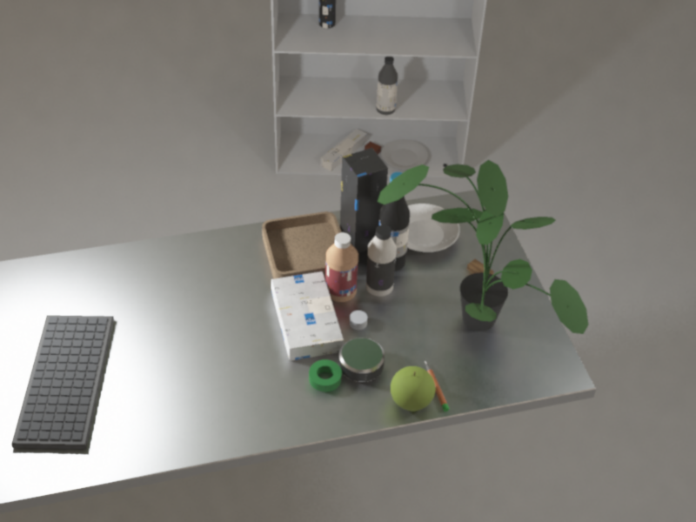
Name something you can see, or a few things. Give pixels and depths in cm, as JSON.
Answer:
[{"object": "bottle", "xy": [381, 262], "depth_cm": 201.2}, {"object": "box", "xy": [306, 316], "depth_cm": 199.1}]

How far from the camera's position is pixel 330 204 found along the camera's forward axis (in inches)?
134.84

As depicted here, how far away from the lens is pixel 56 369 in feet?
6.26

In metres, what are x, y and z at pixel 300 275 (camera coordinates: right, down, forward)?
(-0.095, 0.029, 2.066)

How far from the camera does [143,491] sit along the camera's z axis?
2.65 metres

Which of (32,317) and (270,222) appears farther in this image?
(270,222)

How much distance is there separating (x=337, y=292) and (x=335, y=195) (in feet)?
4.71

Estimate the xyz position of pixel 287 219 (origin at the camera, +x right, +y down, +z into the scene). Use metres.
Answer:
(-0.128, -0.087, 2.190)

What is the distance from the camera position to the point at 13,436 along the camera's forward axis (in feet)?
5.93

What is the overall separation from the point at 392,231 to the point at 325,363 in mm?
304

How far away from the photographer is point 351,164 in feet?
6.67

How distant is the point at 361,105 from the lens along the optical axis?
3.40 meters

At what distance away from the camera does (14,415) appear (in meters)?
1.85

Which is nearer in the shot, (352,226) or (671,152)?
(352,226)

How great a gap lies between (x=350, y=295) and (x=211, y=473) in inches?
34.23

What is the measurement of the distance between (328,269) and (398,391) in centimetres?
30.6

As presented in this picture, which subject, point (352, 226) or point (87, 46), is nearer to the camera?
point (352, 226)

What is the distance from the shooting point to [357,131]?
3.63 metres
